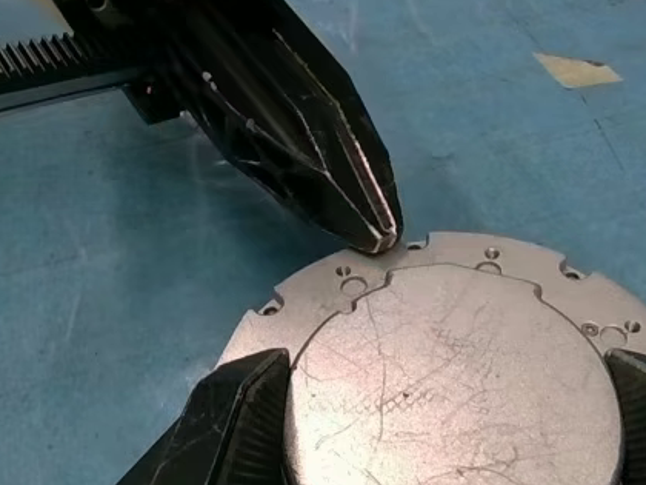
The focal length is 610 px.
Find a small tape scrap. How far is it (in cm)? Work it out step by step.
Pixel: (577, 70)
Opposite edges: (545, 69), (618, 81)
Size in the image = √((618 - 545)² + (81 - 69)²) = 74 px
Physical size ≈ 2.8 cm
Distance from the camera = focal length × physical size / size in the image = 610 × 2.8 / 74 = 23.1 cm
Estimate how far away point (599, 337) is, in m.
0.106
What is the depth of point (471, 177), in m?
0.194
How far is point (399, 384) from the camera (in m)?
0.097
